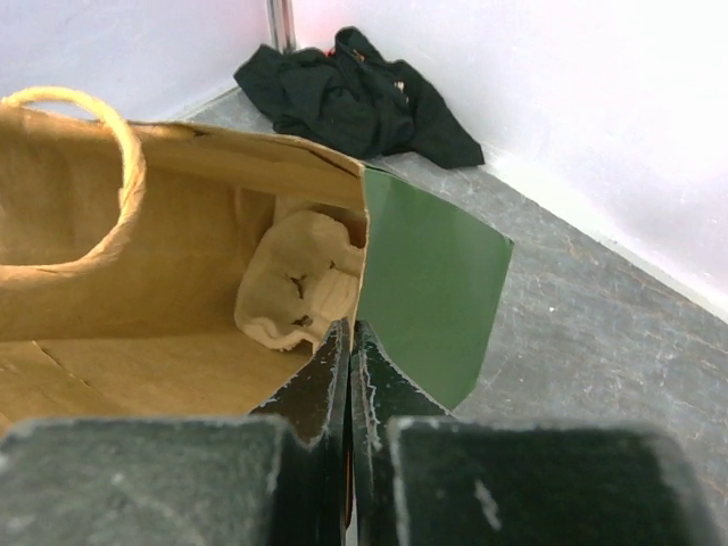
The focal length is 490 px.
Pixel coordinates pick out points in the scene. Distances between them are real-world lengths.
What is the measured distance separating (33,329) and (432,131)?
0.545 meters

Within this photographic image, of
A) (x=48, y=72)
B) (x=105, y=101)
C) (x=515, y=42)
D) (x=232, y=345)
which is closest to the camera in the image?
(x=232, y=345)

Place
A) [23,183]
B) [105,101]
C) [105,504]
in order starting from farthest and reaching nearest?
[105,101] > [23,183] > [105,504]

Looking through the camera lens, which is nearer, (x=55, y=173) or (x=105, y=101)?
(x=55, y=173)

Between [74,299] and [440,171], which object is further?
[440,171]

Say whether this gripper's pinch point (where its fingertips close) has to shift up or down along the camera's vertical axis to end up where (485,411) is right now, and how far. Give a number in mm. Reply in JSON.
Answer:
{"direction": "down", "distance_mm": 119}

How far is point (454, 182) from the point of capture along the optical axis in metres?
0.658

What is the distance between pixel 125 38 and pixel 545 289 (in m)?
0.640

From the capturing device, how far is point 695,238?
0.548 m

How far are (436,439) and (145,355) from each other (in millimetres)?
272

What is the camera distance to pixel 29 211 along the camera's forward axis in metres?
0.225

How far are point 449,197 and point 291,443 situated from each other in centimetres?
62.8

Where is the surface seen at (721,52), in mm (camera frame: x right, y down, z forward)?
(316, -194, 436)

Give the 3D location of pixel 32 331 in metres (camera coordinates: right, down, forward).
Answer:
(-0.166, 0.029, 0.241)

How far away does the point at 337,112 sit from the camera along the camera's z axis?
0.656m

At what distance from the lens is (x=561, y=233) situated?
61.4 centimetres

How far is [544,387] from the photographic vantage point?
0.501m

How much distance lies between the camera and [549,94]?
57.5 cm

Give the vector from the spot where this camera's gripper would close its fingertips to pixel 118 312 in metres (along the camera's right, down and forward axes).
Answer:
(-0.134, 0.005, 0.125)

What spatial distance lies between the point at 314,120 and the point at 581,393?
1.510 feet

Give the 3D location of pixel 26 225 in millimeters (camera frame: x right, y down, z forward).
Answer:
(-158, -22, 226)

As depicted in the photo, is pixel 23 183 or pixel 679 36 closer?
pixel 23 183

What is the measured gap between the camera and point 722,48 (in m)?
0.434

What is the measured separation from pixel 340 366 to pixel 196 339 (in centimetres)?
22.8

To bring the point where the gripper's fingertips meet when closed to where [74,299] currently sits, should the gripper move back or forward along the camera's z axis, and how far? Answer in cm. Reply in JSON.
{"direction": "forward", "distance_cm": 10.2}

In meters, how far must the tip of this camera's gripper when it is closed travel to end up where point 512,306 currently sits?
0.438

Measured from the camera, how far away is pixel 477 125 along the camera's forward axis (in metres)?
0.679
